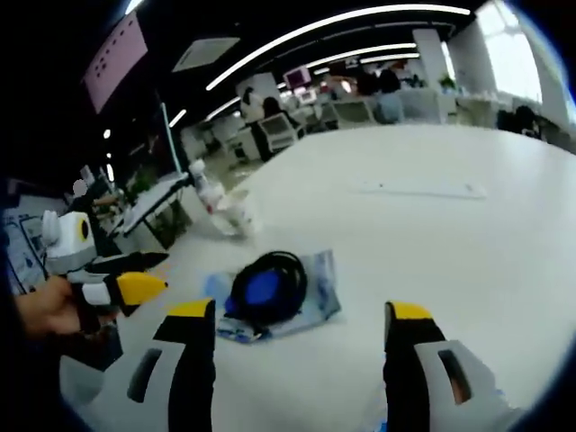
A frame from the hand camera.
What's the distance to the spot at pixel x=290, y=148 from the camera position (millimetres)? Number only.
882

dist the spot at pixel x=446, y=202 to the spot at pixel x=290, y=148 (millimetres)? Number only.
756

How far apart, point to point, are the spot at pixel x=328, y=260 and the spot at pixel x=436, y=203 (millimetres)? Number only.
224

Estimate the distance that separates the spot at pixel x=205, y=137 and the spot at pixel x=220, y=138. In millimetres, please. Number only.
500

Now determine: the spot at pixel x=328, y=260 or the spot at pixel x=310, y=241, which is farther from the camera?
spot at pixel x=310, y=241

